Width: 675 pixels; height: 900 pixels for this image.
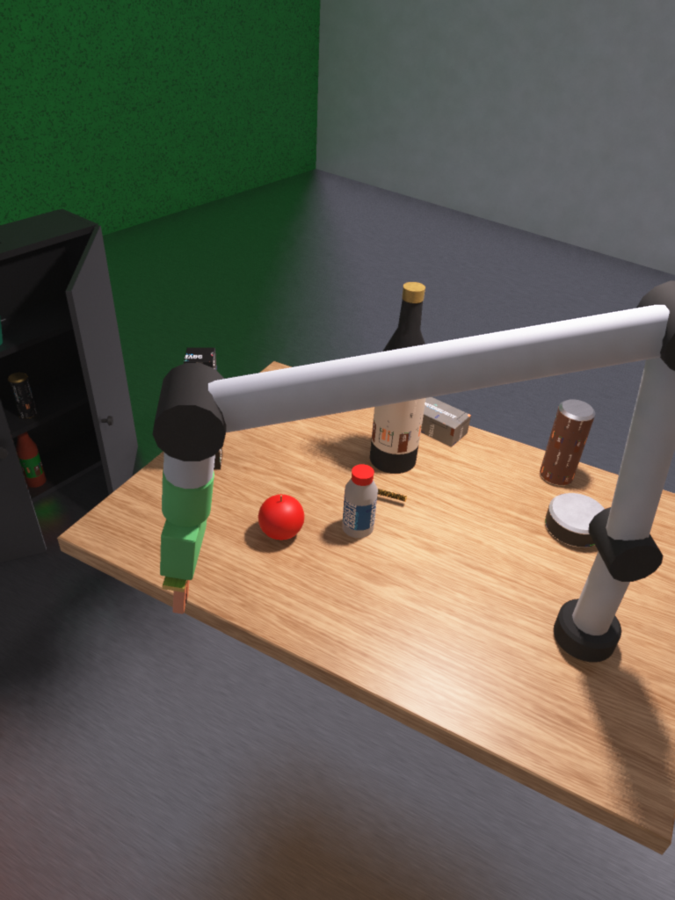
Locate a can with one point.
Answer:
(572,518)

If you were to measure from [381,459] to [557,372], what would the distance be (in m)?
0.527

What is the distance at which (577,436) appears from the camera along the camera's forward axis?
102.2 centimetres

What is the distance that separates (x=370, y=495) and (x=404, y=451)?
156mm

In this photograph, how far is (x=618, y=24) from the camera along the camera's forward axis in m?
3.445

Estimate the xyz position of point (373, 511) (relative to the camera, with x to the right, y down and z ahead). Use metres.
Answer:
(0.049, 0.086, 0.958)

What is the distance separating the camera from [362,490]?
93.0cm

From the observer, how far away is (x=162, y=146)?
12.945 feet

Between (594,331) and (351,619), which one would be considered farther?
(351,619)

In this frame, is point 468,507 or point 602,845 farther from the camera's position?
point 602,845

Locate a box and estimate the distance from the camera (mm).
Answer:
(444, 422), 1140 mm

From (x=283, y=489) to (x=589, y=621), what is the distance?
0.470m

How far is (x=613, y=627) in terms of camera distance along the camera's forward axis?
83.0cm

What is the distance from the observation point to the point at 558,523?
0.975 m

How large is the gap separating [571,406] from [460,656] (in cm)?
42.1

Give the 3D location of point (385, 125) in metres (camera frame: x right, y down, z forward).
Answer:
(0.315, -2.134, 4.529)

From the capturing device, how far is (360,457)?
3.678ft

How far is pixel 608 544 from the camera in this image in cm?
73.6
